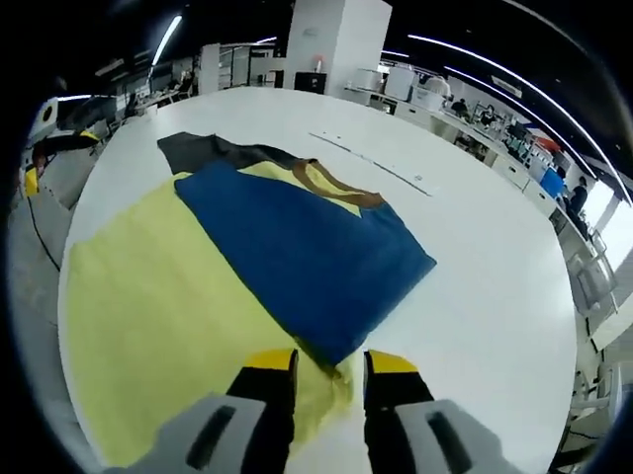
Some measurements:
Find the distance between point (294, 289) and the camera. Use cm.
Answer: 15.9
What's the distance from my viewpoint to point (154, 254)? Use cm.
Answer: 15.9
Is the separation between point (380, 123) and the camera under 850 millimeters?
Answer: Yes.
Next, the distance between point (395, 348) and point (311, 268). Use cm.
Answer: 9.4
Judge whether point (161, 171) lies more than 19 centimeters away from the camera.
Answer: Yes.
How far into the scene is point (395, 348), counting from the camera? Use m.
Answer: 0.143
